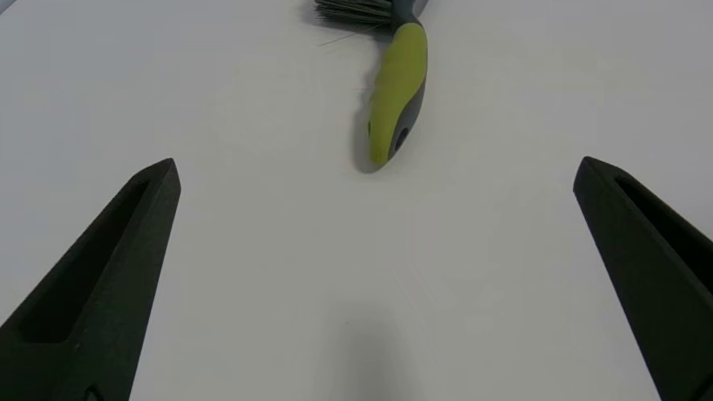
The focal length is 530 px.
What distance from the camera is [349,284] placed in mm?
226

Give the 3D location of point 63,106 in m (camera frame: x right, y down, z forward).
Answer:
(-0.179, -0.058, 0.315)

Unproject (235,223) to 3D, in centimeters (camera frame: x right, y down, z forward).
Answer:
(-5.7, 1.1, 24.9)

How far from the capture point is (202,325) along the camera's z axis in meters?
0.210

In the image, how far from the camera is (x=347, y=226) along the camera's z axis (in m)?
0.250

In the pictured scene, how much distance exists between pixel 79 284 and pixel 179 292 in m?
0.143

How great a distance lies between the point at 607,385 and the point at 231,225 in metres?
0.171

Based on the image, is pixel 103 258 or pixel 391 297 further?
pixel 391 297

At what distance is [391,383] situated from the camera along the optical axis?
194mm

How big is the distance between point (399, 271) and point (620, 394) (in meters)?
0.095

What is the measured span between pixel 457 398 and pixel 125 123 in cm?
23.7

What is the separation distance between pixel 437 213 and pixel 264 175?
0.091m

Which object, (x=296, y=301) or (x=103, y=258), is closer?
(x=103, y=258)

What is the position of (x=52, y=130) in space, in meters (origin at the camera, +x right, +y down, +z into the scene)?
(-0.175, -0.040, 0.297)

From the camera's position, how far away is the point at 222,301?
0.218 meters

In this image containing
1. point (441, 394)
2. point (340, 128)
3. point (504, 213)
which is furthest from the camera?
point (340, 128)

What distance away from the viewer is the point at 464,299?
0.729 ft

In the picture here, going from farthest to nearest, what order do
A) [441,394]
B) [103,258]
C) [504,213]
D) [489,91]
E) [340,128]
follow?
[489,91] > [340,128] > [504,213] > [441,394] > [103,258]

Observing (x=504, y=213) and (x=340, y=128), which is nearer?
(x=504, y=213)

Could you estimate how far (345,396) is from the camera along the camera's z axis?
19.0cm

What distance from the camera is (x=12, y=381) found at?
6.5 centimetres

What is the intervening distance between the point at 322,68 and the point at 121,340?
0.970 ft

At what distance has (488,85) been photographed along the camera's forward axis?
1.134 feet
